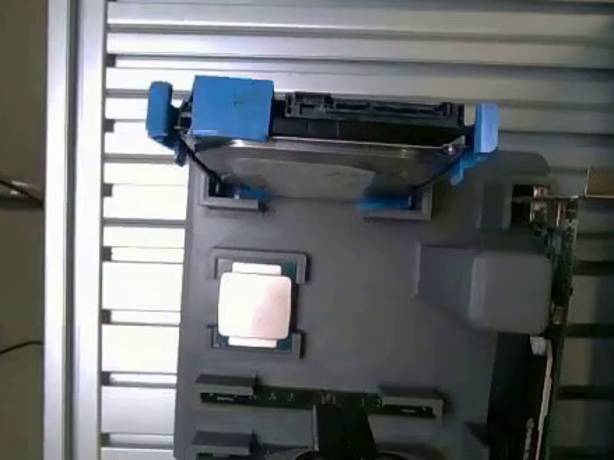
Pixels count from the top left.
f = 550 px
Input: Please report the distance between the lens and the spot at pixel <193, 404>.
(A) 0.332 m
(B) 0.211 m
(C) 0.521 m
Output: A
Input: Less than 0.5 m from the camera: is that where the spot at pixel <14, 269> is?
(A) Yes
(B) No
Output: B
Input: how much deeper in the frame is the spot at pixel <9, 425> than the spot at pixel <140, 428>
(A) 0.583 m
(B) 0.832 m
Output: B
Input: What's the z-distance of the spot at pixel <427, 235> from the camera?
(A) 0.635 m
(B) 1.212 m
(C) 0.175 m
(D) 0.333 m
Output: D
